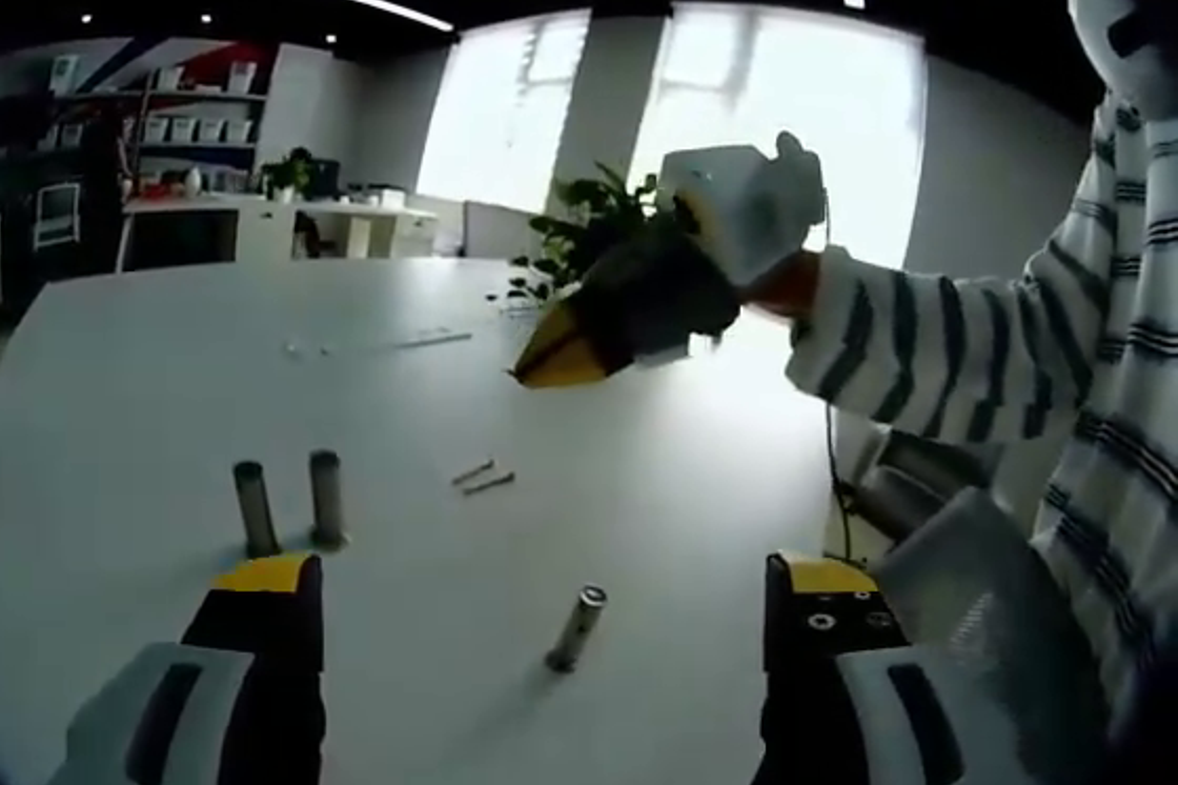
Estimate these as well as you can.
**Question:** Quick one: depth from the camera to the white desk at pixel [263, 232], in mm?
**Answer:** 2394 millimetres

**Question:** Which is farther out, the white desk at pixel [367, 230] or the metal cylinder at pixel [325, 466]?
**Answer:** The white desk

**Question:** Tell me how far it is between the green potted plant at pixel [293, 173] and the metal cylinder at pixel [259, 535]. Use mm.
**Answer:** 3332 millimetres

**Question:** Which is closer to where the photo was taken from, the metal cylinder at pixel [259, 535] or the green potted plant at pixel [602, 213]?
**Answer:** The metal cylinder

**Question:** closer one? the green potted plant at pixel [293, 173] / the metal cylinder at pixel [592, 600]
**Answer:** The metal cylinder

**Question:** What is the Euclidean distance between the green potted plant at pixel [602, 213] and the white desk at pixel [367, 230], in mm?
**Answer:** 2945 millimetres

